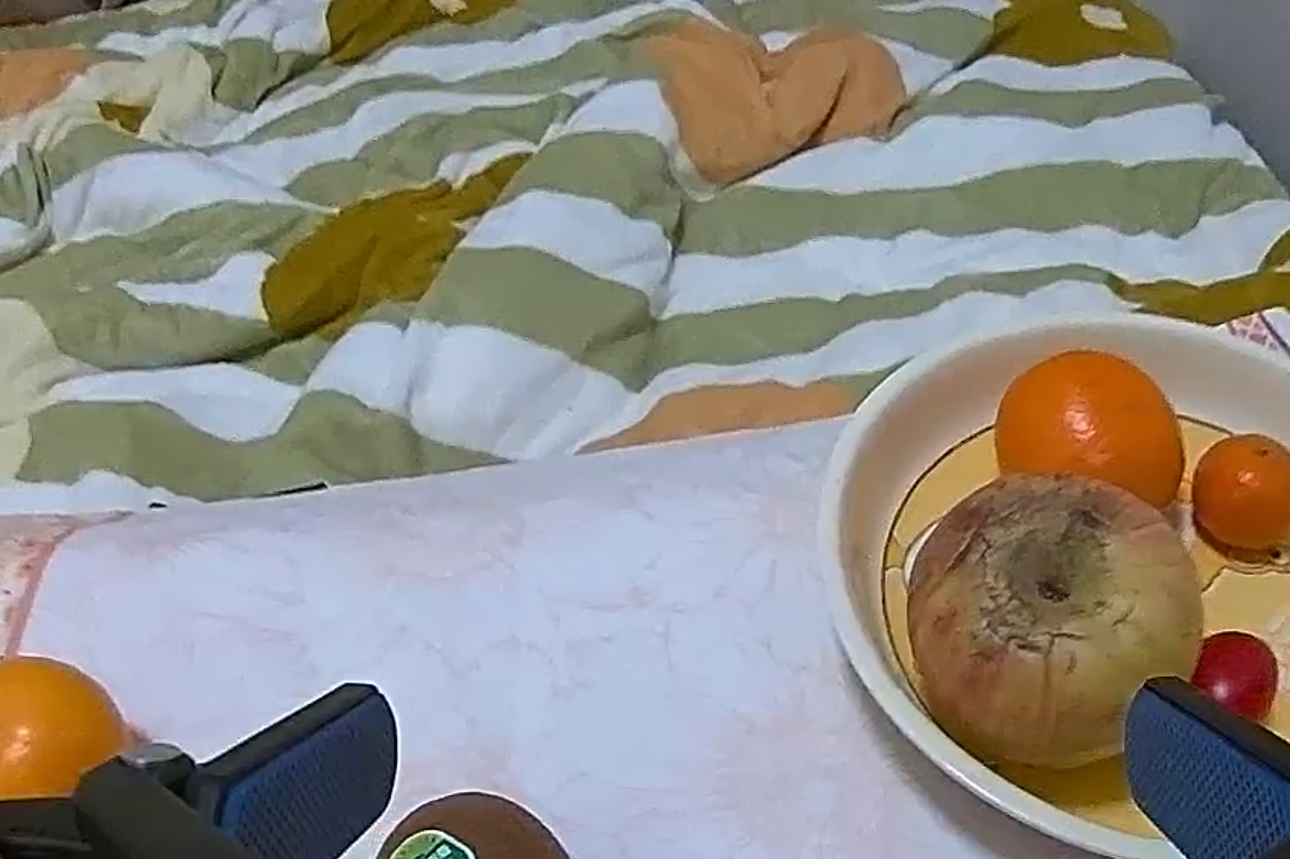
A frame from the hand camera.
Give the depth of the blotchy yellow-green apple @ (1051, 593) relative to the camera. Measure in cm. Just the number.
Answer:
25.1
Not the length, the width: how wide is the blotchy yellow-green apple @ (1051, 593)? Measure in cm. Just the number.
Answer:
6.9
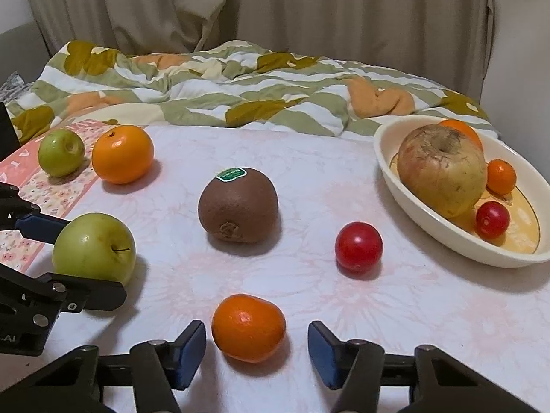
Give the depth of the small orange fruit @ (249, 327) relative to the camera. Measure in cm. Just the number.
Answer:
14.5
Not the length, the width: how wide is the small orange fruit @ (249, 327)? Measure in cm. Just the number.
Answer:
3.5
